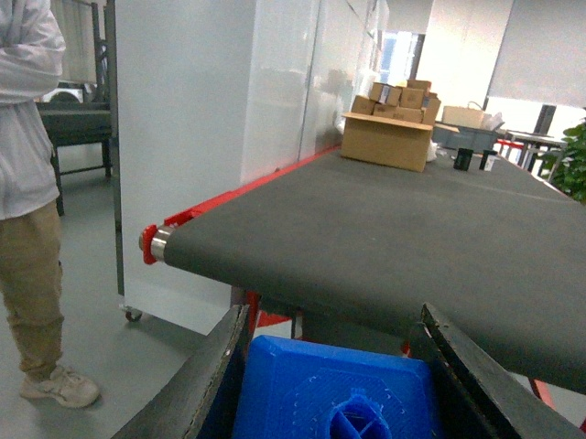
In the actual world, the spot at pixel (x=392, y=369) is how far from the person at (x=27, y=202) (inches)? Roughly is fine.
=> About 47 inches apart.
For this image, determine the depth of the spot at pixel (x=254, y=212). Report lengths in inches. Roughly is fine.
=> Roughly 41 inches from the viewpoint.
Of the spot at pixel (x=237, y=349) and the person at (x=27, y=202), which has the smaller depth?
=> Going with the spot at pixel (x=237, y=349).
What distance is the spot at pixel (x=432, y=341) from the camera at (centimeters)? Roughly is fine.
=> About 9 centimeters.
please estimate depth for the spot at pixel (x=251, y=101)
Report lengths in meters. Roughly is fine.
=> 1.21 meters from the camera.
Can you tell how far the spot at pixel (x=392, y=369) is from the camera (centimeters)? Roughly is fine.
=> 8 centimeters.
